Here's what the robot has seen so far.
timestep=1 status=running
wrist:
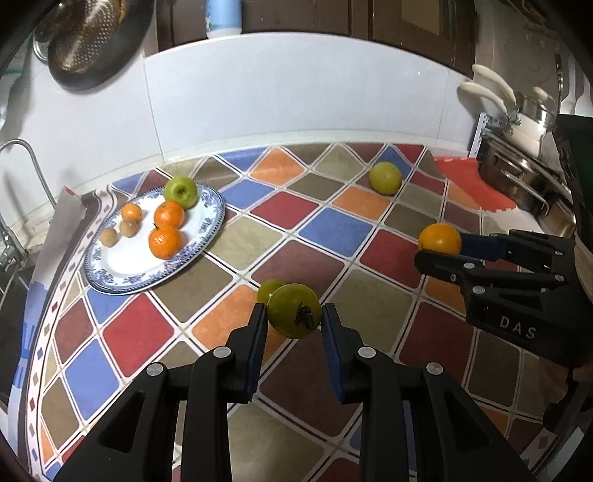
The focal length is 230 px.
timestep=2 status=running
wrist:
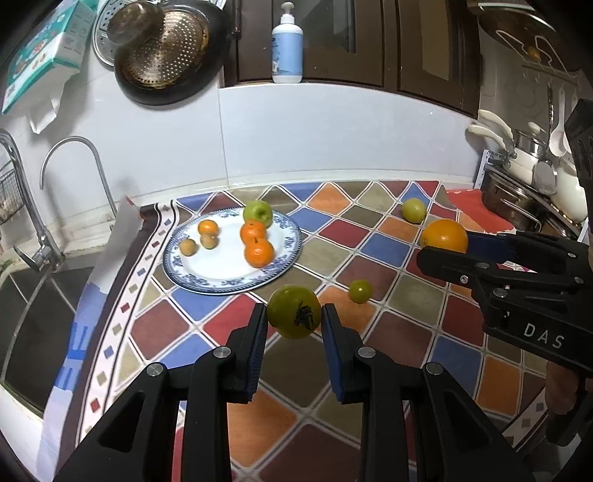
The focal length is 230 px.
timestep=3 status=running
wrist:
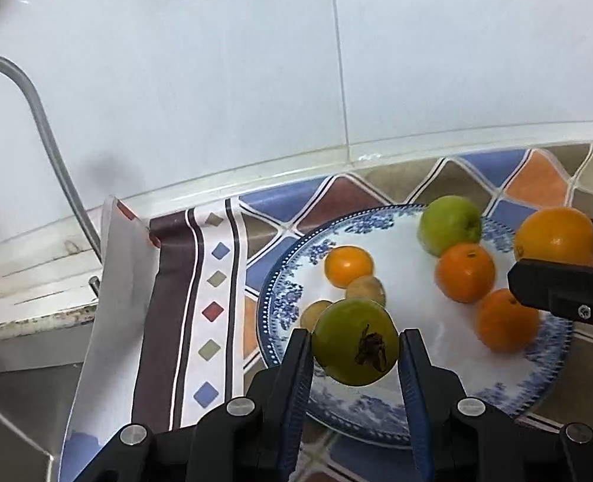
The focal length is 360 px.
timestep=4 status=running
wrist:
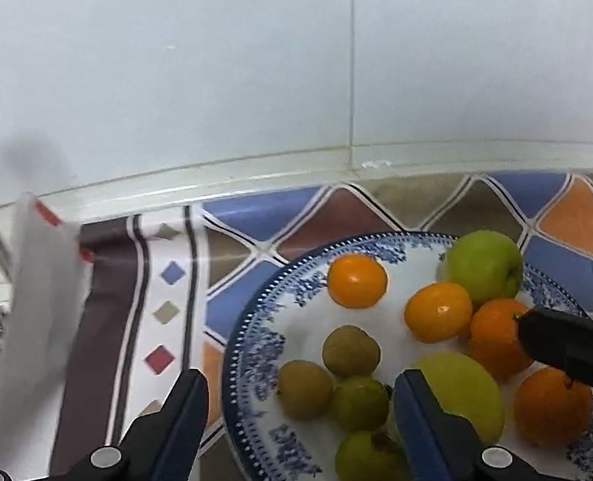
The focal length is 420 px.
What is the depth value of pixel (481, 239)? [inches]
8.7 inches
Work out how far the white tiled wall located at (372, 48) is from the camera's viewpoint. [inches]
10.0 inches
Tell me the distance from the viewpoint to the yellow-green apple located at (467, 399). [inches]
6.0 inches
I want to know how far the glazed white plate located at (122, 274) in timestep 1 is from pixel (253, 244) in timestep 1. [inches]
6.4 inches
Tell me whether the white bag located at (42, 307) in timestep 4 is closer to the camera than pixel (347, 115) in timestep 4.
yep
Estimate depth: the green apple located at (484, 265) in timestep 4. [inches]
8.4 inches
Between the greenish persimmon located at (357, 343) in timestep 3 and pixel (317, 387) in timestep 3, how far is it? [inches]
4.2 inches
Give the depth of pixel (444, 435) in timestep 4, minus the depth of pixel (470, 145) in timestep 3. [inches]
-10.0 inches
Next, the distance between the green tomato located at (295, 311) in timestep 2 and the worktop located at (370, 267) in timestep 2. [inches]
9.2 inches
